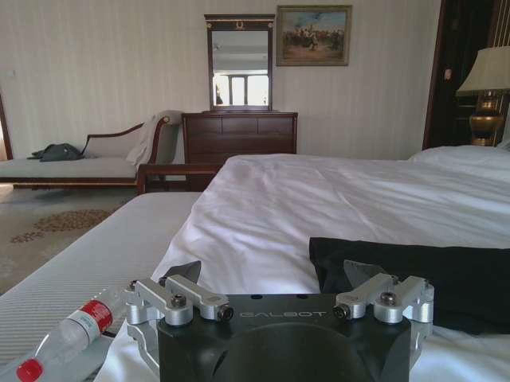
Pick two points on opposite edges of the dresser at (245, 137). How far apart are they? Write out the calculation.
Actual size ≈ 114.2 cm
Opposite edges: (183, 137), (296, 137)
Size in pixels = 296 − 183 = 113 px
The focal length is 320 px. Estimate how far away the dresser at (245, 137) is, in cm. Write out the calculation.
Distance = focal length × actual size ÷ size in pixels = 320 × 114.2 ÷ 113 = 323.4 cm
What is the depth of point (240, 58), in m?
3.406
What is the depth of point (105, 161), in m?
3.128
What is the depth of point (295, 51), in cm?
342.3
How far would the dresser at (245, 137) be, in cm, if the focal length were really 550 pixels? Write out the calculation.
Distance = focal length × actual size ÷ size in pixels = 550 × 114.2 ÷ 113 = 555.8 cm
